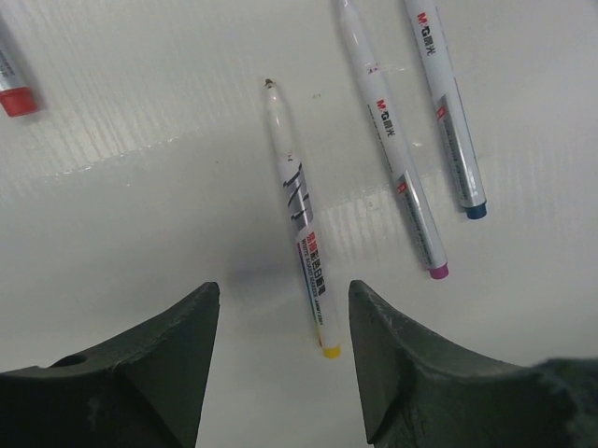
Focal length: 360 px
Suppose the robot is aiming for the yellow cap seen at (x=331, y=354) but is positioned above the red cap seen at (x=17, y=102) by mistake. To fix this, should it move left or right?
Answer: Right.
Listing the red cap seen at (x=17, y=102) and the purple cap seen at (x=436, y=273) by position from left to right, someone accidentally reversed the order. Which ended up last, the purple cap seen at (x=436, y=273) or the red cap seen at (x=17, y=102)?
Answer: The red cap.
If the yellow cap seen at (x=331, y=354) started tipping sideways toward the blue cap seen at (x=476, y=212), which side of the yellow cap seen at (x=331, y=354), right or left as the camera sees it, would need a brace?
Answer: Right.
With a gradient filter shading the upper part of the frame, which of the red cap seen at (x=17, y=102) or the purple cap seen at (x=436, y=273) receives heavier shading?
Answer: The red cap.
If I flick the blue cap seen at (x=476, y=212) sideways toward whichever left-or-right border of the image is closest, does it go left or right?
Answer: Right.
